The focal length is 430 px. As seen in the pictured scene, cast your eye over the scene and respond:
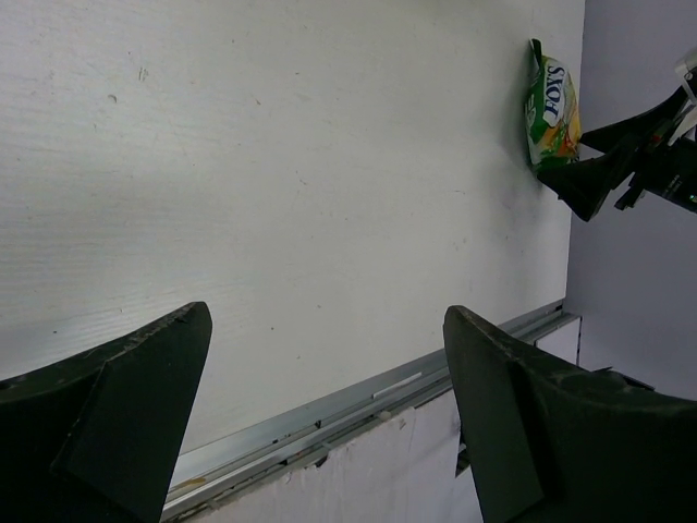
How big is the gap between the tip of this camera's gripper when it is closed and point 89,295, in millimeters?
121

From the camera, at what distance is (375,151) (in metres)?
0.328

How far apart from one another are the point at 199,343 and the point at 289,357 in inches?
5.96

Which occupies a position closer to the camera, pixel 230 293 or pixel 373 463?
pixel 230 293

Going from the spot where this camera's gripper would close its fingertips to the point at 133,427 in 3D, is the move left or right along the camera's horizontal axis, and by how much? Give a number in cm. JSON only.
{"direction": "left", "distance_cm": 4.2}

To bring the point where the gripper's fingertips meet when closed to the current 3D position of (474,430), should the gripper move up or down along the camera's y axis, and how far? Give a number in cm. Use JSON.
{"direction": "down", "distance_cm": 2.8}

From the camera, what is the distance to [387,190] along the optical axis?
34.2cm

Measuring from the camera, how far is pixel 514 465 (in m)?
0.089

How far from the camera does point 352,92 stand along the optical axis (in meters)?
0.304

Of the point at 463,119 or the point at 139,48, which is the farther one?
the point at 463,119

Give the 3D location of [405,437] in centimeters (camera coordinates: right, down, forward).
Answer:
(6.0, 15.7, 38.9)

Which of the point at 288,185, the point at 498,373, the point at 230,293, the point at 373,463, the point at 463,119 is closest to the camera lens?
the point at 498,373

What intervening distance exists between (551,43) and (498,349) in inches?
23.32

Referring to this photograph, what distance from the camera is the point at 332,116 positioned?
0.964 feet

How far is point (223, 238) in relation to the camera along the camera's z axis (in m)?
0.244

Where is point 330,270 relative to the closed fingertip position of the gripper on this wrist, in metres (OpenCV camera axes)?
(-0.002, -0.013, 0.157)

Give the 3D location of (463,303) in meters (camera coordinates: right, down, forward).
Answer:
(0.129, 0.039, 0.447)

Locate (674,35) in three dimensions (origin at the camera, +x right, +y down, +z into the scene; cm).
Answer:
(46.8, -32.2, 59.4)

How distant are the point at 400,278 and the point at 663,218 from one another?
50.8 cm

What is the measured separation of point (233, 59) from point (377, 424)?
0.959ft

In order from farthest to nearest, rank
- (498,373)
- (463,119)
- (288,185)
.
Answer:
(463,119), (288,185), (498,373)

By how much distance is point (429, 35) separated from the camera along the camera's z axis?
0.361 m

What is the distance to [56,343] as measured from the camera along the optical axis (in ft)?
0.622

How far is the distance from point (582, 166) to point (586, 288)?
0.358 m

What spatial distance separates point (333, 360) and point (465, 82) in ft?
0.953

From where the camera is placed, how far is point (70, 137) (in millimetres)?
186
